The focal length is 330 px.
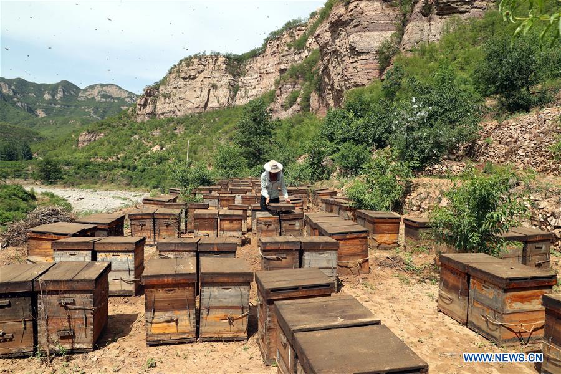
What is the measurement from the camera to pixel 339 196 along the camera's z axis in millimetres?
17484

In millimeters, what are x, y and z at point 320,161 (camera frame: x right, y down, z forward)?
(2820, -1814, 23000)

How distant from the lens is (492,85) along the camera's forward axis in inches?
650

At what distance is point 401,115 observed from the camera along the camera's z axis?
1728cm

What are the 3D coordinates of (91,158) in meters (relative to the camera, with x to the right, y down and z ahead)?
(-33.45, -5.03, 58.19)

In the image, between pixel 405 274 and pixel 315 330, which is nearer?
pixel 315 330

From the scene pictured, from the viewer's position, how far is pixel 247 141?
32.8 meters

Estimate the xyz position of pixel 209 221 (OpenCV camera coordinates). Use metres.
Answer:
(-2.24, 1.08, 10.27)

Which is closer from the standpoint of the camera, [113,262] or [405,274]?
[113,262]

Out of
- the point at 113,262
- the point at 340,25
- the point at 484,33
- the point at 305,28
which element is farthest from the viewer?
the point at 305,28

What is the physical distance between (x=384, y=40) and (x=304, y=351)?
33.8 m

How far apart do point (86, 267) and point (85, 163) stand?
58.2 metres

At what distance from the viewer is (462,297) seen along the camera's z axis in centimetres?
500

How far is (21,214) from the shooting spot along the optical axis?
18000 mm

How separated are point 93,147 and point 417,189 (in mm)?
65255

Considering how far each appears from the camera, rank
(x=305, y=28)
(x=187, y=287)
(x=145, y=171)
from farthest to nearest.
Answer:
(x=305, y=28) → (x=145, y=171) → (x=187, y=287)

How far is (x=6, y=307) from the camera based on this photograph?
412cm

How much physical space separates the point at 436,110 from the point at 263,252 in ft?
46.5

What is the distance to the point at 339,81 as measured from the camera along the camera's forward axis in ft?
115

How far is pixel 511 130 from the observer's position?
1431cm

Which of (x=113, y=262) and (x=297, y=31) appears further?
(x=297, y=31)

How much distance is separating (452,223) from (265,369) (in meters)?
4.91

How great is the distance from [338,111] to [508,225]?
20750 millimetres
